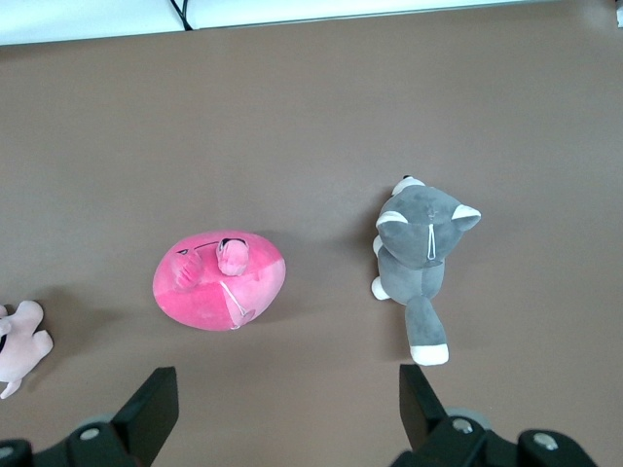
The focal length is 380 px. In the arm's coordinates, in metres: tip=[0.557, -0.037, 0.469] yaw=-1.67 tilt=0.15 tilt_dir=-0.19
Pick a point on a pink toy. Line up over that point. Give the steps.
Pink toy: at (219, 277)
Spot straight below the gripper: (301, 280)
Offset right in the image ~ -0.103 m
Offset up in the image ~ 0.018 m
Image right, in the arm's axes = (cos(yaw), sin(yaw)) = (cos(-1.67), sin(-1.67)) = (-0.099, -0.995)
Image up, in the arm's axes = (-sin(yaw), cos(yaw)) = (0.995, -0.099)
Move = offset right * image right + offset up * image up = -0.103 * (-0.099, -0.995) + 0.018 * (0.995, -0.099) = (0.028, 0.101) m
Goal = tip + move = (0.557, -0.037) + (0.028, 0.101) = (0.585, 0.064) m
Distance to move = sqrt(0.028**2 + 0.101**2) = 0.105 m
Lined up already (within 0.02 m)? 0.105 >= 0.02, so no
